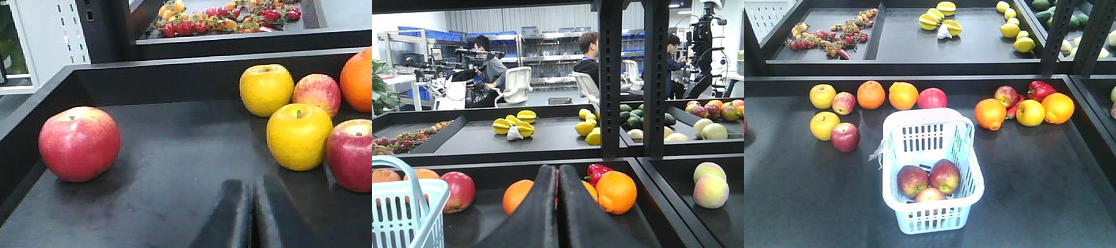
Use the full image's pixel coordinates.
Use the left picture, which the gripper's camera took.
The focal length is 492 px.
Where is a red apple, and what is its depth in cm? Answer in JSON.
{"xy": [362, 153], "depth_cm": 53.7}
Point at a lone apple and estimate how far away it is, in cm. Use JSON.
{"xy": [80, 144], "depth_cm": 59.5}
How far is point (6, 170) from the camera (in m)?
0.618
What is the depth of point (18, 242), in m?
0.539
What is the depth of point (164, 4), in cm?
140.4
